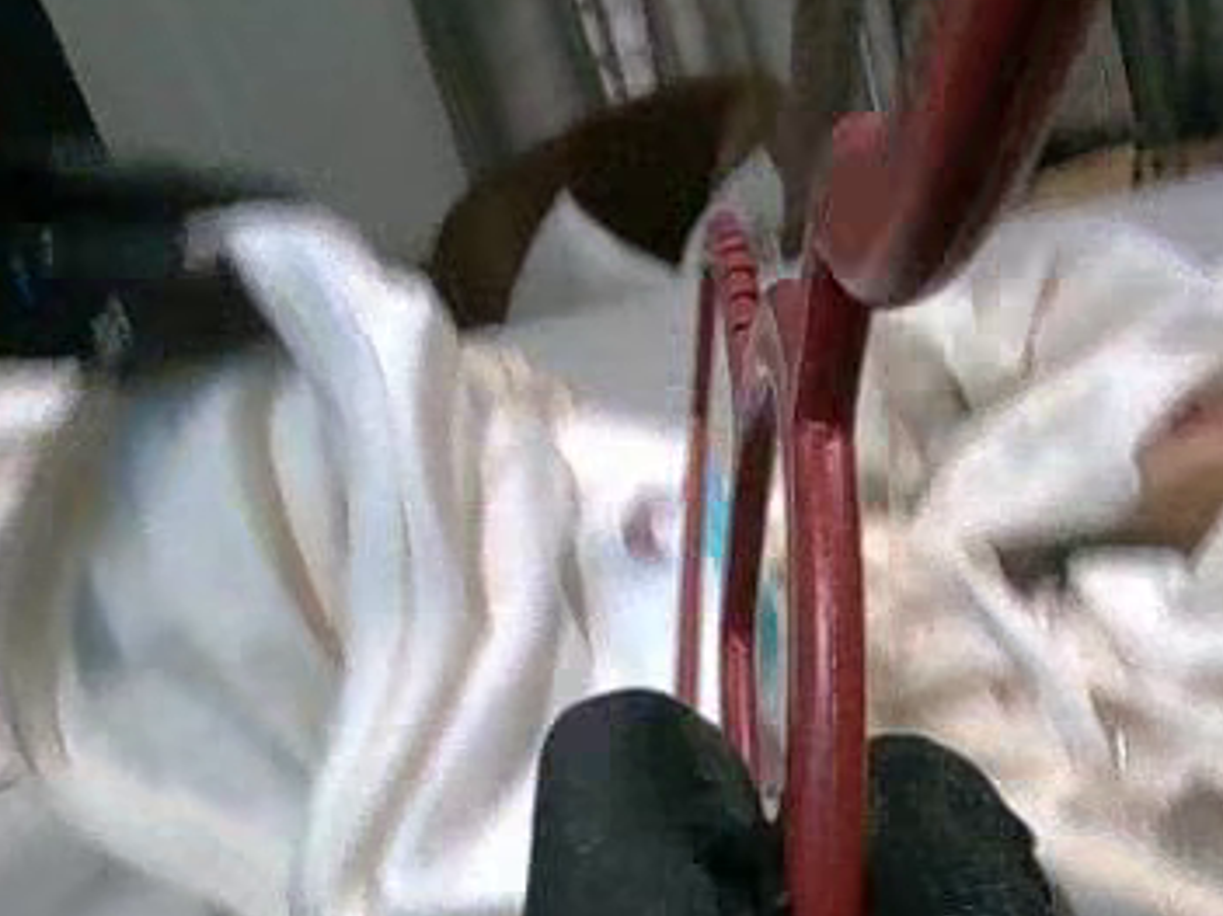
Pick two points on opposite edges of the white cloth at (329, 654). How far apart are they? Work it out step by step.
True span ≈ 13.9 cm
Opposite edges: (188, 885), (512, 356)
Span in pixels = sqrt((512 - 188)^2 + (885 - 356)^2) = 620 px
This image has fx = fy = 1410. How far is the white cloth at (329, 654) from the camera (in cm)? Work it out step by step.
Distance from the camera = focal length * true span / span in pixels = 1410 * 13.9 / 620 = 31.6 cm
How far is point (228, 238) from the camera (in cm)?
28.2
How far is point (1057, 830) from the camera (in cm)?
26.8
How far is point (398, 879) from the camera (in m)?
0.25
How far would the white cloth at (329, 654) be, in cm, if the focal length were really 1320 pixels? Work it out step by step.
Distance from the camera = focal length * true span / span in pixels = 1320 * 13.9 / 620 = 29.6 cm
